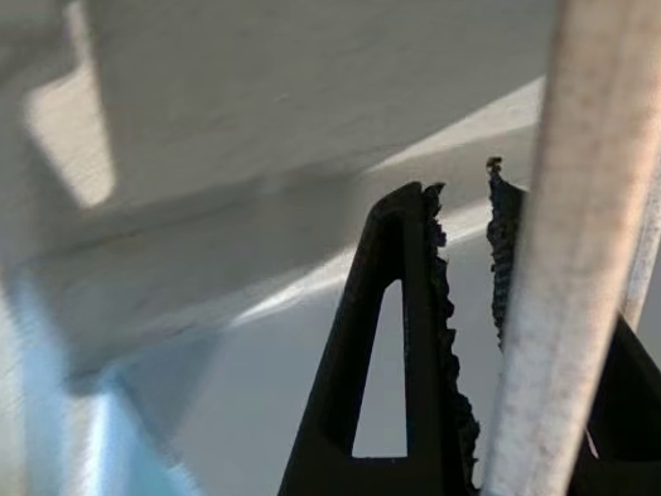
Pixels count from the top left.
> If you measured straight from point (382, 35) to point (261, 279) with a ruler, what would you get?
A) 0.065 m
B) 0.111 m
B
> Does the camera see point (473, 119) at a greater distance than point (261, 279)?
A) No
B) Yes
B
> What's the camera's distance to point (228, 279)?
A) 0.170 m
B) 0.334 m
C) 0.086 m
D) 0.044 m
B
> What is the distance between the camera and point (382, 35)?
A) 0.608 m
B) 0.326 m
B
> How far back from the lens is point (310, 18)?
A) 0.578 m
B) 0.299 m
B
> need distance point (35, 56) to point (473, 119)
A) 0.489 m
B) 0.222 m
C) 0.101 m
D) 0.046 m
B
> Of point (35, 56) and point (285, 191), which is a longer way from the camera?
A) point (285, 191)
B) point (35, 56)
A
